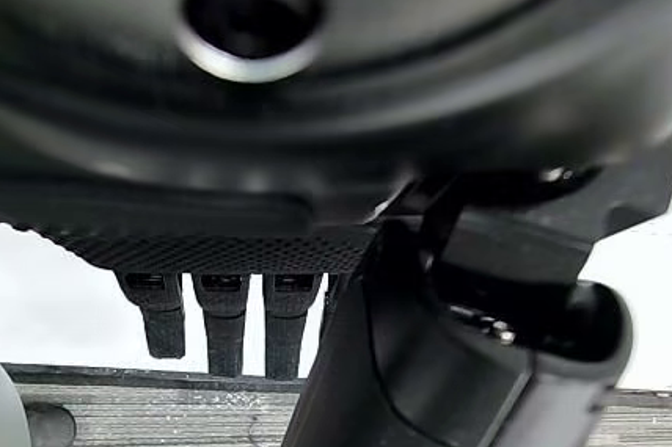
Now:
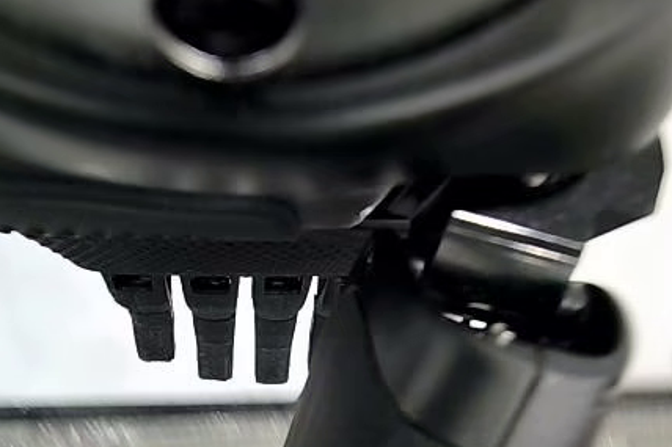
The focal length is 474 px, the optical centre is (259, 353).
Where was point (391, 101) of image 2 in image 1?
on the gripper
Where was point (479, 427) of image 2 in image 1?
moved
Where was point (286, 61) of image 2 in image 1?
moved
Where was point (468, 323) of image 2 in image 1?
on the gripper
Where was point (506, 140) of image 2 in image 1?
on the gripper
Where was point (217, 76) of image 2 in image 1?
moved
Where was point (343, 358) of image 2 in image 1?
on the gripper
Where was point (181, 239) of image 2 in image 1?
on the gripper
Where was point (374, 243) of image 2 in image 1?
on the gripper
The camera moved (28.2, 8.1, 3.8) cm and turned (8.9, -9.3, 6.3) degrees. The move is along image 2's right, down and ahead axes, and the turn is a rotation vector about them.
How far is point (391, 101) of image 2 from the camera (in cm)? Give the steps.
Same point in image 1: it moves with the camera, so can't triangulate
Depth by eye: about 4.7 cm
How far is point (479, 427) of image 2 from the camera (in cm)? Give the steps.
Same point in image 1: it moved, so can't triangulate
Depth by eye: about 5.4 cm
